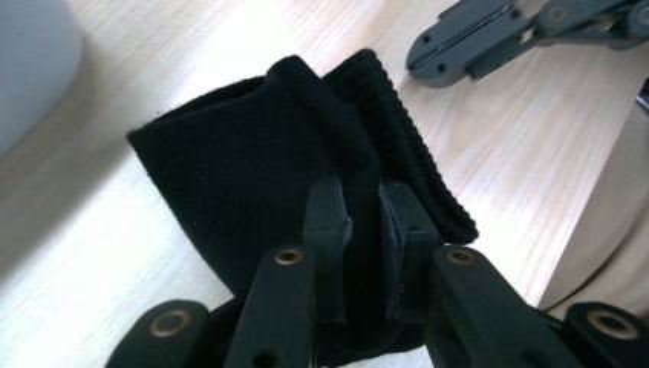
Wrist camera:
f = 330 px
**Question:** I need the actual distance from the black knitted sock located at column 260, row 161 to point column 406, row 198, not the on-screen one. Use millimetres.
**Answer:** The distance is about 41 mm.

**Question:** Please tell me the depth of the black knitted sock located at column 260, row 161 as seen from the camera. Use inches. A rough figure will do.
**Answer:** Approximately 4 in.

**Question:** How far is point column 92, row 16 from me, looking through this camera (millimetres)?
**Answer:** I'd say 121 mm.

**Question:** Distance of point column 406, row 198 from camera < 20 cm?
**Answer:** yes

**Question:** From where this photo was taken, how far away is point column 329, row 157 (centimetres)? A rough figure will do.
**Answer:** Its depth is about 10 cm.

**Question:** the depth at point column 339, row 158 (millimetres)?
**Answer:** Its depth is about 97 mm.

